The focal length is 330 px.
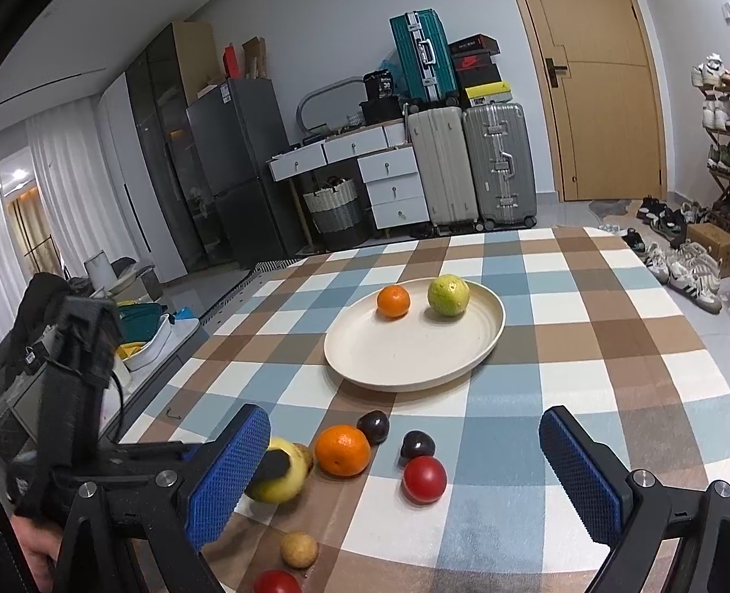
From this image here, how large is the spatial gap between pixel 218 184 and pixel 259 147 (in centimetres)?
43.9

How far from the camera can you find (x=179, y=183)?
245.9 centimetres

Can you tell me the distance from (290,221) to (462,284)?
218.6 centimetres

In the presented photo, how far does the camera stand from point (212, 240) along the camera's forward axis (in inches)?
106.05

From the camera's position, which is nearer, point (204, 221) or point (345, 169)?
point (345, 169)

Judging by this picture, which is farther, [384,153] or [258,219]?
[258,219]

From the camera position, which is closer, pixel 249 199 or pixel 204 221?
pixel 249 199

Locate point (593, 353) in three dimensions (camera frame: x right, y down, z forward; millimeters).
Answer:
(215, 52, 254)

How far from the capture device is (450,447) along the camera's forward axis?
226 millimetres

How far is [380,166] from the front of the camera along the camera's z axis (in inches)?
73.04

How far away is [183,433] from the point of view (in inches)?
12.74

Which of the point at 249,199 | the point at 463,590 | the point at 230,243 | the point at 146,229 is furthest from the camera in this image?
the point at 146,229

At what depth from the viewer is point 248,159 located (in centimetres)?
205.5

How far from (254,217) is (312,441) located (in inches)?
89.15

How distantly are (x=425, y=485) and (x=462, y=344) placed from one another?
0.172 metres

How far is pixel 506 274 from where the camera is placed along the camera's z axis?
43.6 centimetres

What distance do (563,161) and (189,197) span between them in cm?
296.6

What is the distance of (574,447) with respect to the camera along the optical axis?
7.3cm

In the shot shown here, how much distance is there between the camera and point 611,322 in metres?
0.279

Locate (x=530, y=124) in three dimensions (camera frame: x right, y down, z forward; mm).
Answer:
(1072, -1194, 1814)

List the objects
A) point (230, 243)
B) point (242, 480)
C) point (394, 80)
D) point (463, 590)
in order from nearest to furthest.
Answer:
point (242, 480) → point (463, 590) → point (394, 80) → point (230, 243)

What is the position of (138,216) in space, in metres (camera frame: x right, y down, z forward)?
(-2.403, -0.870, 2.791)

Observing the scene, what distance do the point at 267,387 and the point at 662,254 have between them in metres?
1.473
